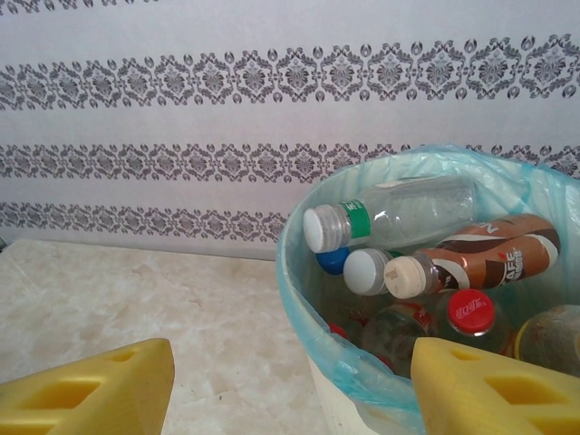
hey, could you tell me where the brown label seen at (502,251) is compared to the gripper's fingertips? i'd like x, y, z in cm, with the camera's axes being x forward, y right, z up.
(19.6, 17.3, 1.1)
